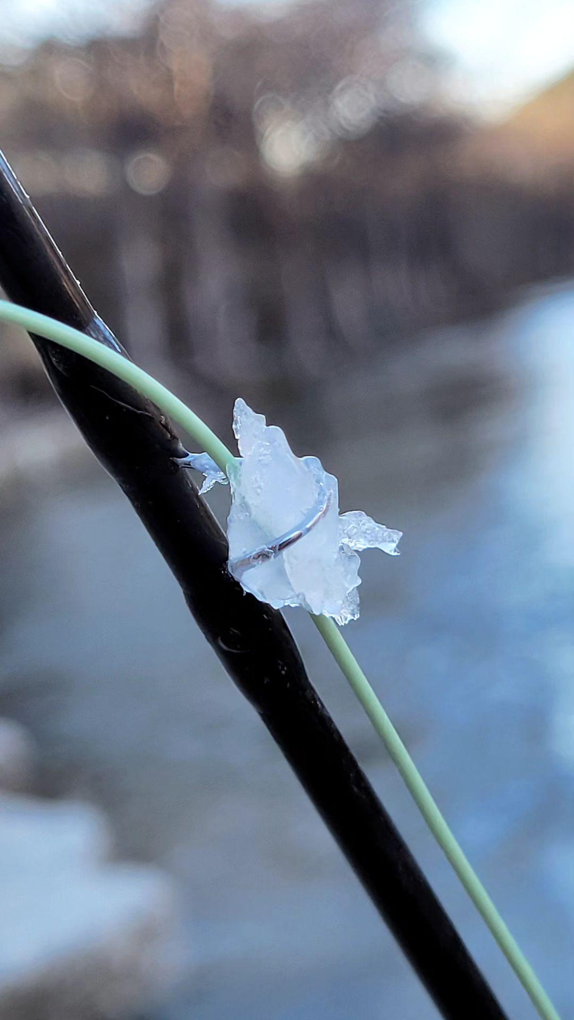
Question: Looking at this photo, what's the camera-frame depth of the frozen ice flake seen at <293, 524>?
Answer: roughly 6.2 cm

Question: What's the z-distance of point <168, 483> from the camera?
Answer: roughly 6.5 cm

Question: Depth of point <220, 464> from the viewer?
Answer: roughly 6.4 cm

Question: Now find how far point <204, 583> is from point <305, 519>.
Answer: roughly 0.9 cm

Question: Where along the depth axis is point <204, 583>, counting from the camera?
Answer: roughly 6.7 cm

